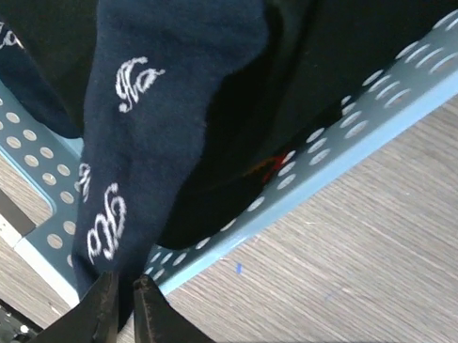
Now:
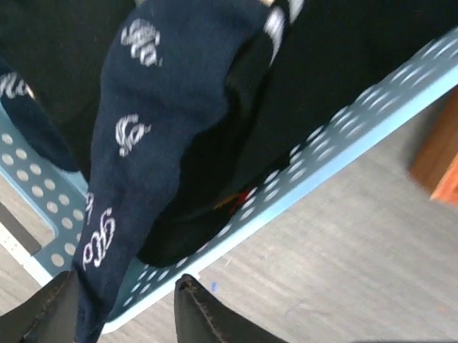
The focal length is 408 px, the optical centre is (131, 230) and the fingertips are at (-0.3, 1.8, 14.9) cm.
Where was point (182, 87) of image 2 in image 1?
[205, 13]
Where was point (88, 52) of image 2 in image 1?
out of view
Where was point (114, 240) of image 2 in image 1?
[126, 224]
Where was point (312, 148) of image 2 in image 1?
[372, 96]
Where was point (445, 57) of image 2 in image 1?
out of view
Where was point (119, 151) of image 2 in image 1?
[120, 106]
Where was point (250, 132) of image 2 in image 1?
[292, 74]
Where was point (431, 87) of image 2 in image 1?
out of view
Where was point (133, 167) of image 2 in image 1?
[139, 126]
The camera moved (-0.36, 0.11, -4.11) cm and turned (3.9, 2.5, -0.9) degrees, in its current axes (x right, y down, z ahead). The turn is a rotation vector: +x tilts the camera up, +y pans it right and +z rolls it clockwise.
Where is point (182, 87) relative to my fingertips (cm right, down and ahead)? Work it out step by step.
Same point in image 1: (205, 13)
Lens distortion: small
With the camera's turn undone = (205, 13) rotated by (-3.9, -2.5, 0.9) degrees = (188, 50)
Disparity in y = 50 − 87 = -37 px
Pixels from centre = 50 − 230 = -180 px
Depth = (focal length × move down − pixels from centre × move ahead) / disparity = (408 × 0.11 − (-180) × (-4.11)) / (-37) = (44.88 − 739.8) / (-37) = -694.92 / (-37) = 18.8 cm
Right of the camera = (x − centre x) × depth / focal length = (182 − 131) × 18.8 / 408 = 2.4 cm
Down from the camera = (y − centre y) × depth / focal length = (87 − 230) × 18.8 / 408 = -6.6 cm
From the fingertips = (right, down, depth) − fingertips = (2.4, -6.6, 18.8) − (-0.3, 1.8, 14.9) = (2.7, -8.4, 3.9) cm
Would closing now pinch that exact spot? no
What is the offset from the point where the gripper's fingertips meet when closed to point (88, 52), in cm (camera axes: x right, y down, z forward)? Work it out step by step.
Same point in image 1: out of view, so can't triangulate
Estimated depth ≈ 23.6 cm
Right of the camera = (x − centre x) × depth / focal length = (88 − 131) × 23.6 / 408 = -2.5 cm
Down from the camera = (y − centre y) × depth / focal length = (52 − 230) × 23.6 / 408 = -10.3 cm
From the fingertips = (right, down, depth) − fingertips = (-2.5, -10.3, 23.6) − (-0.3, 1.8, 14.9) = (-2.2, -12.1, 8.7) cm
Would closing now pinch that exact spot? no
